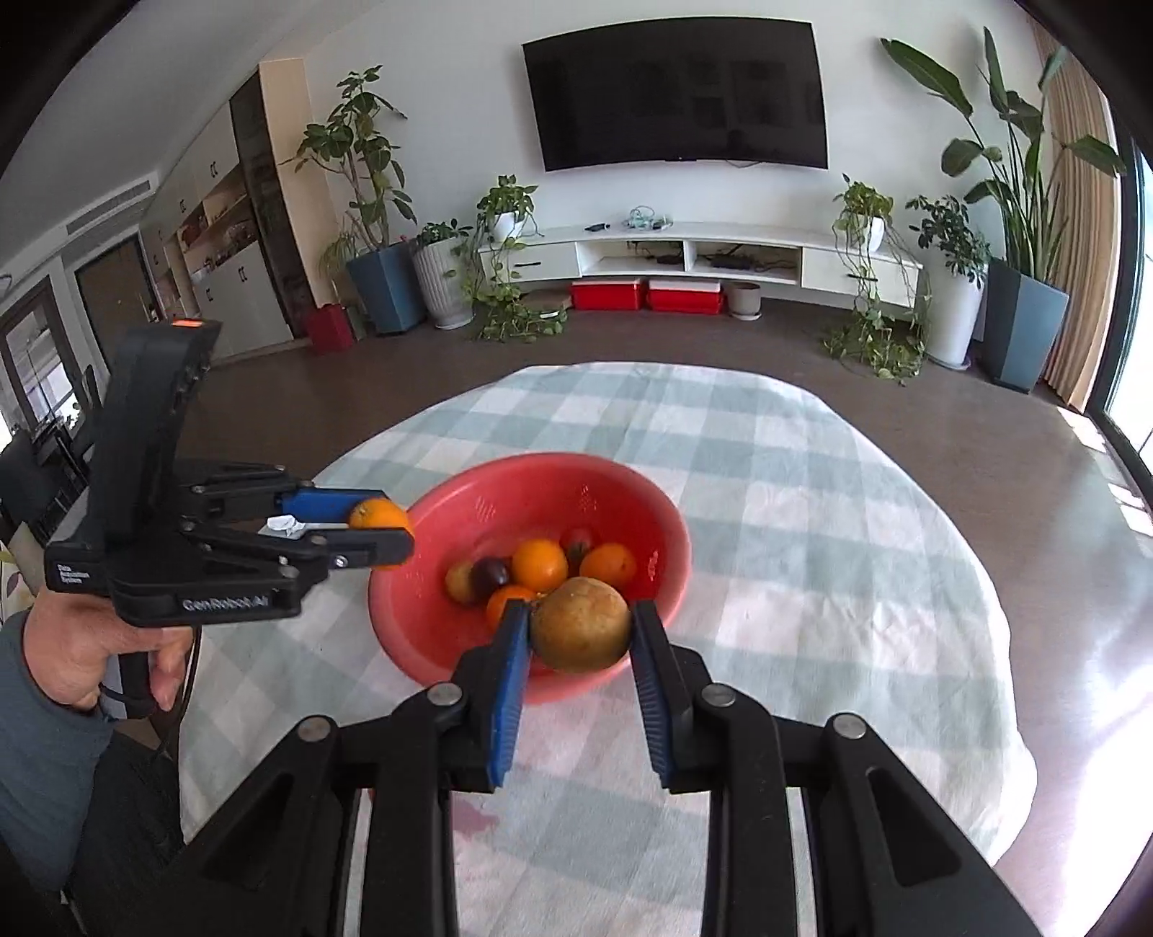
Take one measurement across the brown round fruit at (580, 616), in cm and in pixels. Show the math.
True size ≈ 2.5 cm
Opposite edges: (580, 577), (580, 672)
Size in the image = 672 − 577 = 95 px
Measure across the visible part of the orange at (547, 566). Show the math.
True size ≈ 3.7 cm
Opposite edges: (511, 566), (568, 566)
Size in the image = 568 − 511 = 57 px
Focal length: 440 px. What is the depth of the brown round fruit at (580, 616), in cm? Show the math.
Distance = focal length × true size ÷ size in the image = 440 × 2.5 ÷ 95 = 11.6 cm
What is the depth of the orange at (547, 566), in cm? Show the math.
Distance = focal length × true size ÷ size in the image = 440 × 3.7 ÷ 57 = 28.6 cm
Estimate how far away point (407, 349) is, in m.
2.164
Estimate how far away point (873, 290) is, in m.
1.341
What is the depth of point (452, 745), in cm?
6.8
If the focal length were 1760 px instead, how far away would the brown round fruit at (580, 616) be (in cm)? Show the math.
Distance = focal length × true size ÷ size in the image = 1760 × 2.5 ÷ 95 = 46.3 cm
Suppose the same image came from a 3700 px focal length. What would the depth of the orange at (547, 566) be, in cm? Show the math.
Distance = focal length × true size ÷ size in the image = 3700 × 3.7 ÷ 57 = 240.2 cm
